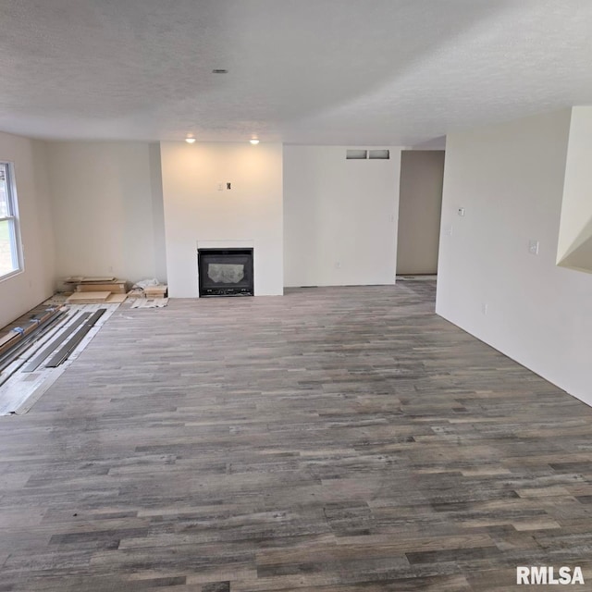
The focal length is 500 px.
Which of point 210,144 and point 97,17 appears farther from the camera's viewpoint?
point 210,144

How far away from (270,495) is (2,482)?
155cm

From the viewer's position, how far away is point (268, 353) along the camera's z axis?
5113 millimetres

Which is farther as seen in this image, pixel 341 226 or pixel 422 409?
pixel 341 226

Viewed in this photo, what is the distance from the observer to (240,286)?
25.6ft

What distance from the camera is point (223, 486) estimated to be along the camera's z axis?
9.30 ft

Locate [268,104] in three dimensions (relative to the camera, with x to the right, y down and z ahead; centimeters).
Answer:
(-22, -154, 400)

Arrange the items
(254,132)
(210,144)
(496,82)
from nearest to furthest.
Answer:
(496,82), (254,132), (210,144)

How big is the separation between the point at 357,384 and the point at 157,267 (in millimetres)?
4870

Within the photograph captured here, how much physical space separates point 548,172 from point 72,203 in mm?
6688

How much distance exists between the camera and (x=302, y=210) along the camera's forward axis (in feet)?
27.2

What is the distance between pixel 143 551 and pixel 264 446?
1110 millimetres

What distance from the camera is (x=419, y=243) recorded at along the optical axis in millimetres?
9438

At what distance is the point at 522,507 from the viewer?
2.64 metres

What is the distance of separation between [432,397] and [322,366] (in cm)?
111

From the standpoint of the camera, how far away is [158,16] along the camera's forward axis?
194 cm

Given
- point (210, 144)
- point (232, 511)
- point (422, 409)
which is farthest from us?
point (210, 144)

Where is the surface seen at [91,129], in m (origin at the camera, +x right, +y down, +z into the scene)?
(-2.36, -1.93, 5.72)

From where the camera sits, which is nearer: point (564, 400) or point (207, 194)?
point (564, 400)

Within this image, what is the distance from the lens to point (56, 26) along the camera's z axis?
2.07 m

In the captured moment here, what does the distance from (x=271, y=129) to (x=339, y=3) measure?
13.2 feet

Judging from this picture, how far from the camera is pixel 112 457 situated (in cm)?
313

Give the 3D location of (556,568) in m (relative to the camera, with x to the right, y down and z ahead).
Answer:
(1.17, 1.22, 2.23)
